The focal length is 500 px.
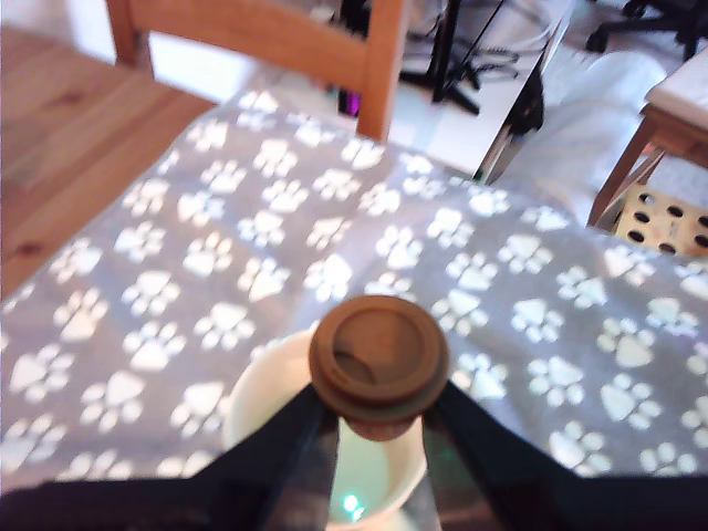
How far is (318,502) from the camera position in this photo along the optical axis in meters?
0.103

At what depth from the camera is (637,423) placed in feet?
0.928

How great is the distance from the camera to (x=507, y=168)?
48.78 inches

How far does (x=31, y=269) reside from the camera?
32.8 centimetres

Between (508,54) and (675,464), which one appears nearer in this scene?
(675,464)

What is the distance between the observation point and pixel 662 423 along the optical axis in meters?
0.283

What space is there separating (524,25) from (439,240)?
100.7 cm

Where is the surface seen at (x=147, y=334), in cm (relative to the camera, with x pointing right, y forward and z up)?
(-12.3, 30.2, -4.1)

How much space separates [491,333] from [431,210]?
0.338ft

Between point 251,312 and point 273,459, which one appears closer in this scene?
point 273,459

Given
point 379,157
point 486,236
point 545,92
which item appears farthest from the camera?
point 545,92

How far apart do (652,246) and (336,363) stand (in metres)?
1.294

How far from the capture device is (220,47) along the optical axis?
53.3 centimetres

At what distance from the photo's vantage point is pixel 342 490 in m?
0.249

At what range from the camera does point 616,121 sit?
125.3 cm

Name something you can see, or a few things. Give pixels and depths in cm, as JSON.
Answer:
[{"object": "coffee capsule", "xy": [378, 356], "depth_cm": 9.9}]

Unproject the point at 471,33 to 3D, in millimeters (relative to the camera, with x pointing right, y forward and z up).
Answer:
(260, 1106, 509)

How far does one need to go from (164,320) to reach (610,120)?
1.275 m
